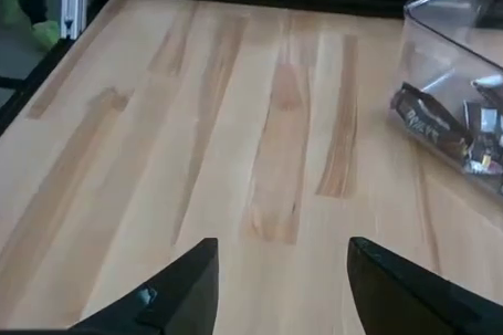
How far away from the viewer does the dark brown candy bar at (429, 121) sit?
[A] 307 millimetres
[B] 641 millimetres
A
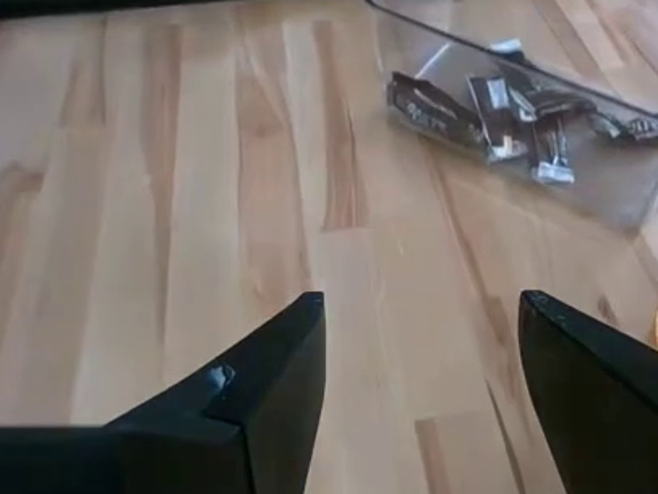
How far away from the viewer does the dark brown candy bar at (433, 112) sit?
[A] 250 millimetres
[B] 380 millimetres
B
